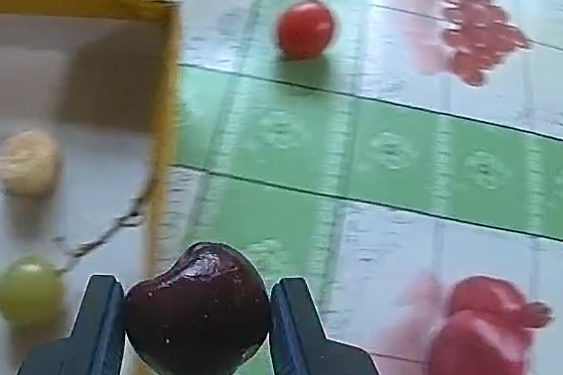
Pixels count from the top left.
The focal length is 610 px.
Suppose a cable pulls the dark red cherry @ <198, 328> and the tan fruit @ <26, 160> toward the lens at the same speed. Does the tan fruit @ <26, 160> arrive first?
no

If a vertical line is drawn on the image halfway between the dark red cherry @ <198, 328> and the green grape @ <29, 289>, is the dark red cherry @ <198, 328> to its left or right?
right

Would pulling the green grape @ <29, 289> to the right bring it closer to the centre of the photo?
yes

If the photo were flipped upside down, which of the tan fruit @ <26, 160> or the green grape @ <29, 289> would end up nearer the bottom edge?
the tan fruit

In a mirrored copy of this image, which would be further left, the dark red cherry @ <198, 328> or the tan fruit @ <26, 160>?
the dark red cherry

